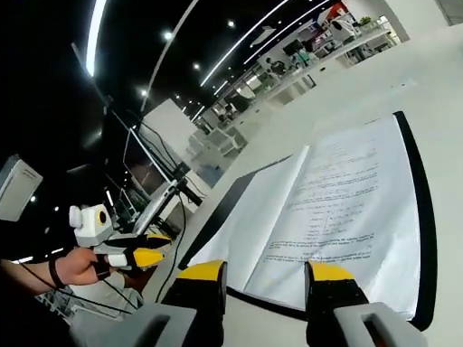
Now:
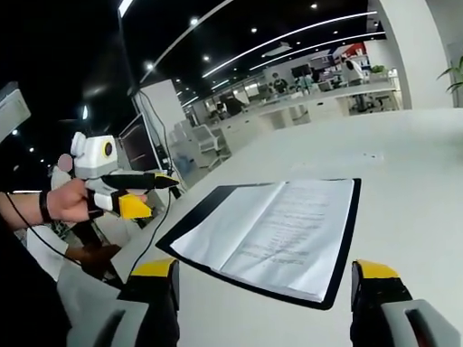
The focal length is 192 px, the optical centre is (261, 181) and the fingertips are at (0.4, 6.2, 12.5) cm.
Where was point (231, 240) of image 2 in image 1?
[254, 242]
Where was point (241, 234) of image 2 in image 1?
[267, 230]
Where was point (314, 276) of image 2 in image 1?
[393, 276]
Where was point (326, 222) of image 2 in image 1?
[384, 177]
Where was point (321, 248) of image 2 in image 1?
[392, 221]
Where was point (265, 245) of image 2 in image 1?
[301, 238]
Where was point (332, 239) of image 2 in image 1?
[403, 200]
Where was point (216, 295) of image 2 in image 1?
[244, 329]
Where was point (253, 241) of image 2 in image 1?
[284, 237]
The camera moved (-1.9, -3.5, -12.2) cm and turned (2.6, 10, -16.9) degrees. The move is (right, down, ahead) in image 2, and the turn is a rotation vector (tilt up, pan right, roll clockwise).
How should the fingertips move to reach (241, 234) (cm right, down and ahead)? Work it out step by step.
Match in image 1: (267, 230)
Lens distortion: small
With the camera's turn undone = (267, 230) rotated by (-2.6, -10, 16.9) degrees = (217, 235)
Disparity in x = 217 − 241 = -24 px
Pixels from centre = 217 − 261 = -44 px
Depth = (focal length × move right − pixels from centre × move ahead) ÷ disparity = (192 × (-1.9) − (-44) × (-12.2)) ÷ (-24) = (-364.8 − 536.8) ÷ (-24) = -901.6 ÷ (-24) = 37.6 cm
Right of the camera ≈ -3.9 cm
Down from the camera ≈ 10.8 cm
From the fingertips = (right, down, depth) − fingertips = (-3.9, 10.8, 37.6) − (0.4, 6.2, 12.5) = (-4.3, 4.6, 25.1) cm
Between the fingers? no
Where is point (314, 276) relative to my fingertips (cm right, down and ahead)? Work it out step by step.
Match in image 1: (393, 276)
Lens distortion: too large to triangulate
Estimated depth ≈ 23.4 cm
Right of the camera ≈ 7.3 cm
Down from the camera ≈ 13.1 cm
From the fingertips = (right, down, depth) − fingertips = (7.3, 13.1, 23.4) − (0.4, 6.2, 12.5) = (6.9, 6.9, 10.9) cm
Between the fingers? no
